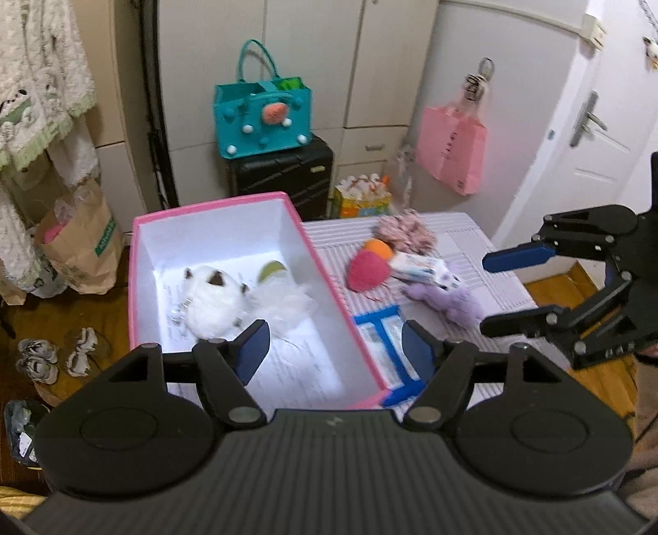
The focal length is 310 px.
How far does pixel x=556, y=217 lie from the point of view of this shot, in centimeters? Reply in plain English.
Pixel x=556, y=217 sits 19.0 cm from the camera.
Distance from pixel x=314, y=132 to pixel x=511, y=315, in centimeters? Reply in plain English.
The estimated distance from pixel x=314, y=132 to pixel x=511, y=315 is 111.0 cm.
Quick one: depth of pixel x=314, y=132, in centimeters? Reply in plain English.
In camera coordinates, pixel x=314, y=132 has a depth of 112.9 cm.
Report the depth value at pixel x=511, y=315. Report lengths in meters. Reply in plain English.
Pixel x=511, y=315 has a depth from the camera of 0.160 m.
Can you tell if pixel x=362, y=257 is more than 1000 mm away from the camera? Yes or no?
no
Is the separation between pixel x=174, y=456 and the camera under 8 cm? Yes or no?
yes
